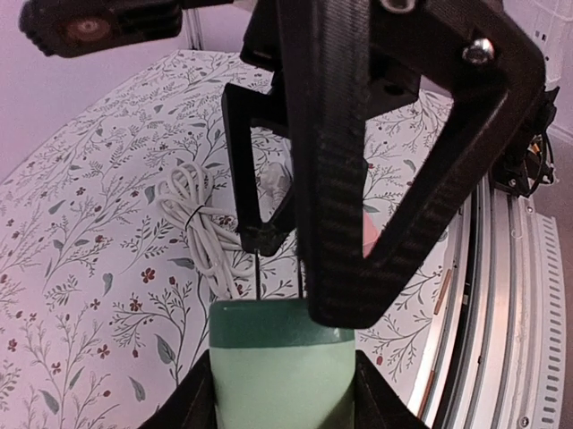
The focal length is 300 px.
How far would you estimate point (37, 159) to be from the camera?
439 millimetres

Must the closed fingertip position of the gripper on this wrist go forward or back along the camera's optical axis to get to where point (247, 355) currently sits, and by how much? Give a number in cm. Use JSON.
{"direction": "back", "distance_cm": 1.9}

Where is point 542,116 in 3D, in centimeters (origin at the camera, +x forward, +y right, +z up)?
(29.6, 34.8, 12.6)

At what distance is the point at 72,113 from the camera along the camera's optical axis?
514 mm

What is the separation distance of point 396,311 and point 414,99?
21.3cm

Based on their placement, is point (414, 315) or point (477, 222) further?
point (477, 222)

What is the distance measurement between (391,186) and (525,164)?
0.901 feet

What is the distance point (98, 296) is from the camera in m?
0.273

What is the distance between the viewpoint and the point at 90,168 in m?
0.409

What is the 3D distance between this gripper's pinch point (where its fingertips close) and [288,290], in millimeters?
188

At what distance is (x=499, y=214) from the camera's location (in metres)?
0.330

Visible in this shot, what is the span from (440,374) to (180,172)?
378 millimetres

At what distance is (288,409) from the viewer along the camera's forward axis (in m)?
0.071

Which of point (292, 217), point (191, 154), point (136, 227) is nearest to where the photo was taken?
point (292, 217)

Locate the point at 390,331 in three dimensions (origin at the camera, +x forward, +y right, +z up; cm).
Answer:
(24.8, 9.6, -10.9)

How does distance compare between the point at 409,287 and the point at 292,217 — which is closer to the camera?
the point at 292,217

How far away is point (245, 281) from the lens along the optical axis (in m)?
0.287

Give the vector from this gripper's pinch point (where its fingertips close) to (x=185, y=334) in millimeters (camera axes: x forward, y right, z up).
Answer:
(158, -89, -61)

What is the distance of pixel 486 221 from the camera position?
1.060 ft

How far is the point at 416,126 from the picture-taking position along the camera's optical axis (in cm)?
45.0

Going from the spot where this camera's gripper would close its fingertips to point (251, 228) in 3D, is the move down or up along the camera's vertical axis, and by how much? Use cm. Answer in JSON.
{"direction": "up", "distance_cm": 4.4}

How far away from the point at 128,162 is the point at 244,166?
0.355 metres

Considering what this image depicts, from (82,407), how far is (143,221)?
0.725 ft

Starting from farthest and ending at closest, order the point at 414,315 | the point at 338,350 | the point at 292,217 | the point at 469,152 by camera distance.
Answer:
the point at 414,315 → the point at 292,217 → the point at 338,350 → the point at 469,152

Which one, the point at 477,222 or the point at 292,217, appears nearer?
the point at 292,217

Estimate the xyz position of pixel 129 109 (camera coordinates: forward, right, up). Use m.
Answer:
(0.518, -0.300, 0.195)

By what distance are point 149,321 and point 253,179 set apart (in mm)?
207
